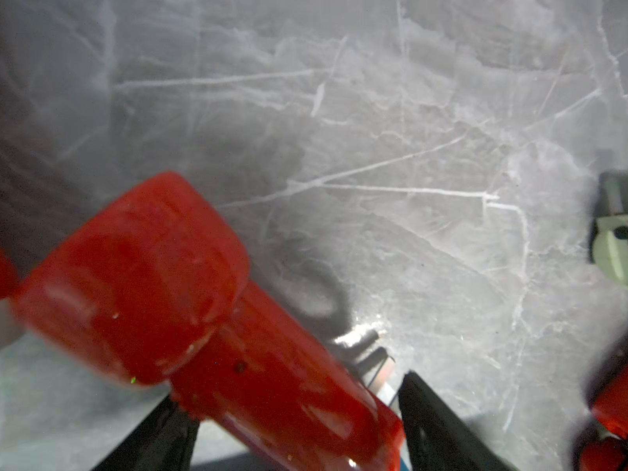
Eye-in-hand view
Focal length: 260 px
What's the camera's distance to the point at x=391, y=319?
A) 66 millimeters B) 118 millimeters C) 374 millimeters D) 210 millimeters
B) 118 millimeters

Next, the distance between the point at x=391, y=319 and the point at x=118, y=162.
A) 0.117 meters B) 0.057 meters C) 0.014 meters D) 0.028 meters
A) 0.117 meters

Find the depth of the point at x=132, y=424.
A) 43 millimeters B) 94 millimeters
B) 94 millimeters

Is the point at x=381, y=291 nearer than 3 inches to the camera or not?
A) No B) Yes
A) No

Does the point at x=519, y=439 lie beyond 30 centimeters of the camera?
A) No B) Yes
A) No

